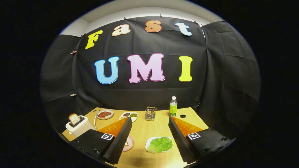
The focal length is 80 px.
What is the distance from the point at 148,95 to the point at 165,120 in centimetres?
34.0

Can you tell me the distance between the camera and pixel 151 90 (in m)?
0.79

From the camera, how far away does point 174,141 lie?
1.048 feet

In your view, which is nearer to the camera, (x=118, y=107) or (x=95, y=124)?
(x=95, y=124)

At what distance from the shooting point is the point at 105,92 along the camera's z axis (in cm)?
79.0

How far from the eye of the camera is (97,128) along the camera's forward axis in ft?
1.37

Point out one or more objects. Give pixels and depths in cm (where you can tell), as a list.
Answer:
- cream toaster (79,126)
- clear bottle (173,106)
- wooden table (149,130): 45.4 cm
- small clear holder (151,113)
- small white tray (148,142): 32.9 cm
- white divided dish (134,115): 64.7 cm

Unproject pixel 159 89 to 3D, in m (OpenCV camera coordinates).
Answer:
(0.074, 0.031, 0.787)

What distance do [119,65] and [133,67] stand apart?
6.35 inches

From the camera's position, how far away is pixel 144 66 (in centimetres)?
73.2

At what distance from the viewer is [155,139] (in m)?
0.36

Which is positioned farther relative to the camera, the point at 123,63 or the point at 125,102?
the point at 125,102

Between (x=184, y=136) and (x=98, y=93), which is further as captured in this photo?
(x=98, y=93)

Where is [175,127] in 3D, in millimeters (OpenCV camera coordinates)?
(37, 71, 99)

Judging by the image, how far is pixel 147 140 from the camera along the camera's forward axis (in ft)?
1.13

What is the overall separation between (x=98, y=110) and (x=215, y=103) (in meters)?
1.39

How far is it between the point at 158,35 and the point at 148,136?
41.71 inches

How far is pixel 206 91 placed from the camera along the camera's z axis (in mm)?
771
